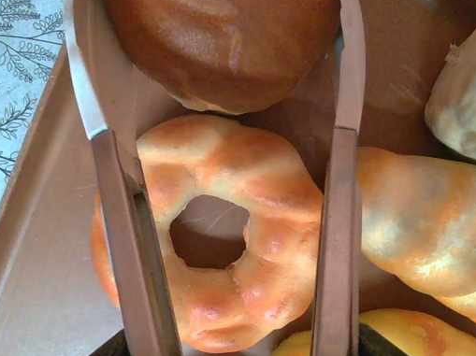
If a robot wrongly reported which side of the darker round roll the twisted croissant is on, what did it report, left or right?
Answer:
left
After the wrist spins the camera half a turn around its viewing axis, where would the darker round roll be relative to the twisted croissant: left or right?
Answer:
right
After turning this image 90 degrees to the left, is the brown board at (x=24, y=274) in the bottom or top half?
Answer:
bottom
